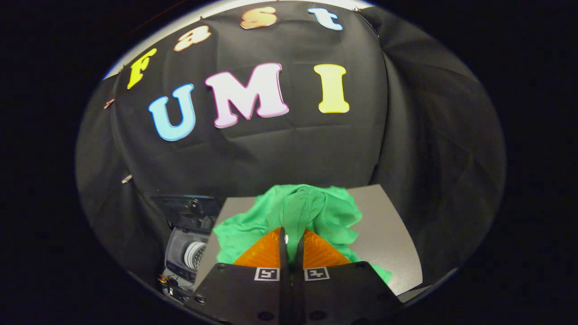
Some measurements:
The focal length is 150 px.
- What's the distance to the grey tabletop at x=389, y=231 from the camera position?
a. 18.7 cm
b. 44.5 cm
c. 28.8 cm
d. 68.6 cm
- a
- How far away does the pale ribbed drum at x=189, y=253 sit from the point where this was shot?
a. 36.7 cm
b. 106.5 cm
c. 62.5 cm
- a
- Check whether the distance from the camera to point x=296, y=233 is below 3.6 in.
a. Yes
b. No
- b
